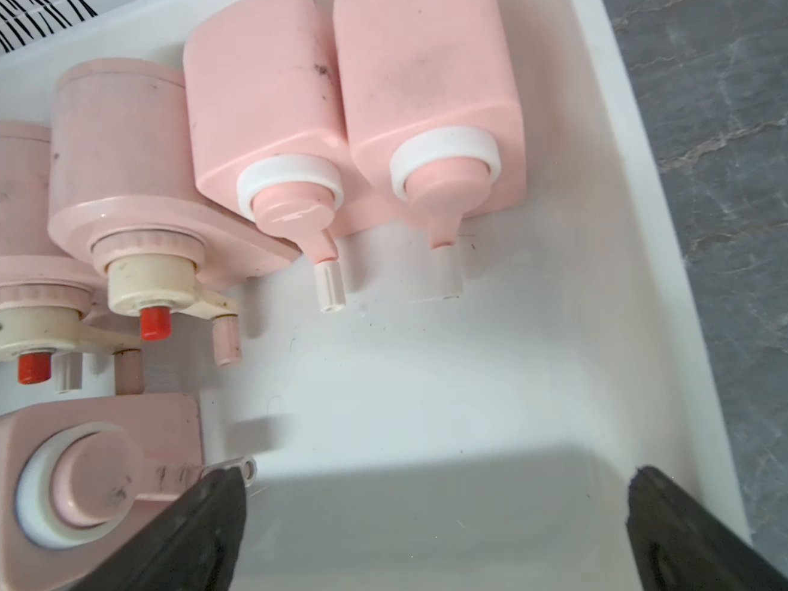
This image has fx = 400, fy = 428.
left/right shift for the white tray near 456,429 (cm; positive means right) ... +0.8
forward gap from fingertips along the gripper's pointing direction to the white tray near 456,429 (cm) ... 5.7
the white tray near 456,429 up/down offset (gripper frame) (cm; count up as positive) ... -4.6
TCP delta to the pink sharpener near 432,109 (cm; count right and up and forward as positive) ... [-0.2, +7.2, +5.6]
